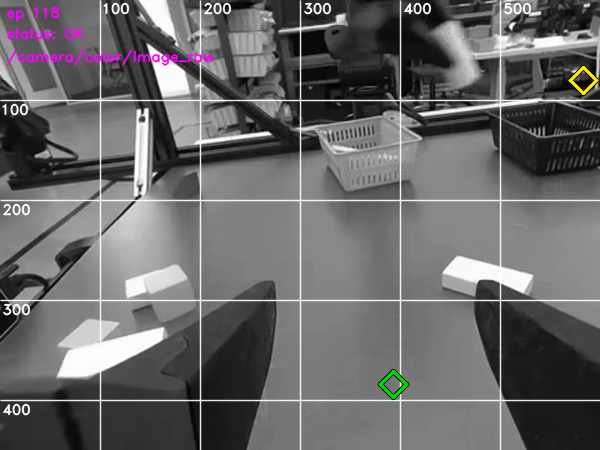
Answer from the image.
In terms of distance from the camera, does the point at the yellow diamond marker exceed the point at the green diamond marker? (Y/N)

Y.

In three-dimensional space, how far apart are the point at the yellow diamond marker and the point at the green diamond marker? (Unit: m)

3.98

